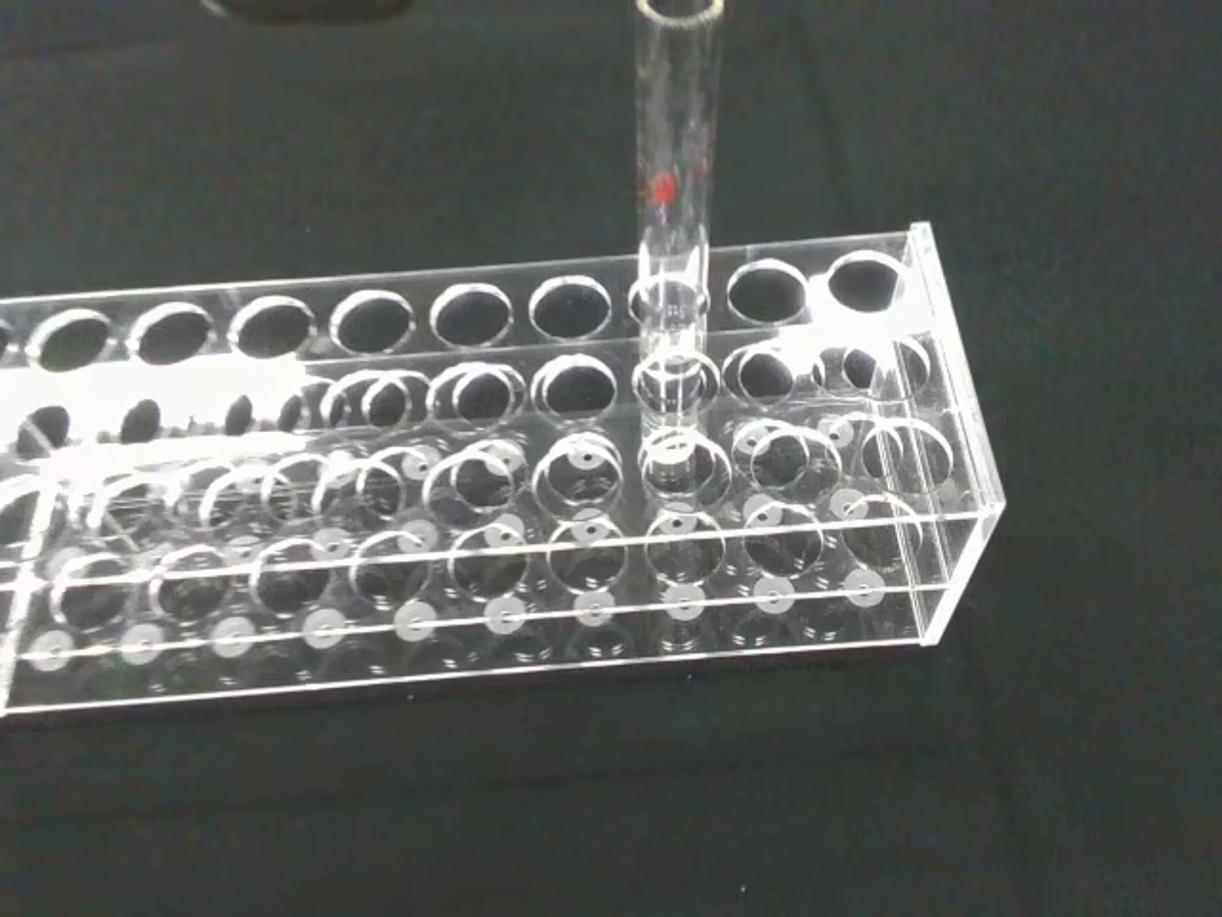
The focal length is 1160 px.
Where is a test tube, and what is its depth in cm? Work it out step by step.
Location: (676, 262)
Endpoints: (639, 177), (712, 177)
Apparent size = 712 − 639 = 73 px
Actual size ≈ 1.6 cm
Depth = focal length × actual size ÷ apparent size = 1160 × 1.6 ÷ 73 = 25.4 cm
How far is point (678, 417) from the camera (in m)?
0.28
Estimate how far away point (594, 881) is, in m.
0.28
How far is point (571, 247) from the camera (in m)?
0.38
